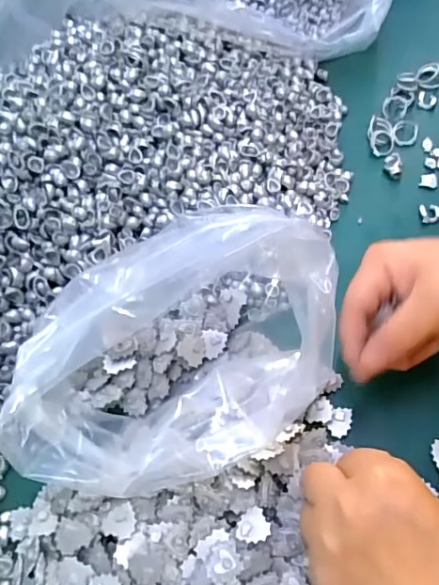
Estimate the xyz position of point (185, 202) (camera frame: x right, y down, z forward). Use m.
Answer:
(-0.021, -0.063, 0.399)

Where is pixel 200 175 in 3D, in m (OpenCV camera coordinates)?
(-0.010, -0.085, 0.407)

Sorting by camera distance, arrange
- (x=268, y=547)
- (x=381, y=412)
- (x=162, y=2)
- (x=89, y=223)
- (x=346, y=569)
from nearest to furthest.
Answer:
(x=346, y=569) < (x=268, y=547) < (x=381, y=412) < (x=89, y=223) < (x=162, y=2)

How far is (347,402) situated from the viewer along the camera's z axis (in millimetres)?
342

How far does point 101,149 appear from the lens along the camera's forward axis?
1.349ft

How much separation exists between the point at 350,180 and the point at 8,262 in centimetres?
25.5

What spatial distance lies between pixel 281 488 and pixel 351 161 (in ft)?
0.866

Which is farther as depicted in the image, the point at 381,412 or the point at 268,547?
the point at 381,412

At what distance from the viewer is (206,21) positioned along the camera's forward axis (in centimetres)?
45.6

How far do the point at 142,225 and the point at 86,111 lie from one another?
0.099 meters

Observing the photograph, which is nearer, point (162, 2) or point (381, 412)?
point (381, 412)

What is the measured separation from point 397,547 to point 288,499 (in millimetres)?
97

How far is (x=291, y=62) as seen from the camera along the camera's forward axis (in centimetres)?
46.8

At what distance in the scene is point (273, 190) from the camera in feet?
1.349

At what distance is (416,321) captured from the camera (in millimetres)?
282

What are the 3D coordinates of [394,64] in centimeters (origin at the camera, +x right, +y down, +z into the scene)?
(15.7, -20.1, 46.7)

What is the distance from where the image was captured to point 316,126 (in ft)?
1.451

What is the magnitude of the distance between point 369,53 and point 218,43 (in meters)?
0.138

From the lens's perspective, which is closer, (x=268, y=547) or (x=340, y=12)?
(x=268, y=547)

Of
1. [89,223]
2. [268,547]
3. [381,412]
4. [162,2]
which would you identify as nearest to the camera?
[268,547]

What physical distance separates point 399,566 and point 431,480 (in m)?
0.106

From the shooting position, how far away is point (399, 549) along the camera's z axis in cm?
22.1

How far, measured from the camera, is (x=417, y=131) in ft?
1.412
